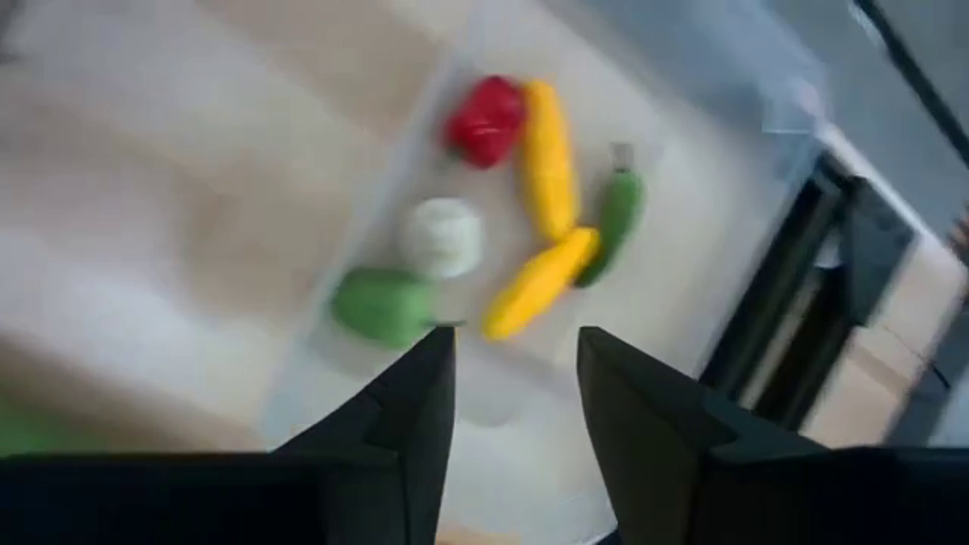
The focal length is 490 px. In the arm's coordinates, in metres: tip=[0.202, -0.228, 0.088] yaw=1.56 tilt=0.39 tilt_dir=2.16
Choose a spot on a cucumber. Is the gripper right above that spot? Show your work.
Cucumber: at (624, 191)
Going straight down, the gripper lands at: (438, 286)
Gap right in the image: about 0.084 m
Gap up in the image: about 0.036 m
Image right, in the arm's axes = (cos(yaw), sin(yaw)) = (cos(1.56), sin(1.56)) = (0.011, 1.000)
Image up, in the arm's axes = (-sin(yaw), cos(yaw)) = (-1.000, 0.011)
Move = gap right * image right + gap up * image up = 0.084 * (0.011, 1.000) + 0.036 * (-1.000, 0.011) = (-0.035, 0.084) m
Target = tip + move = (0.202, -0.228) + (-0.035, 0.084) = (0.167, -0.144) m
Distance to move = sqrt((-0.035)^2 + 0.084^2) = 0.091 m
Lined up (within 0.02 m)? 0.091 >= 0.02, so no
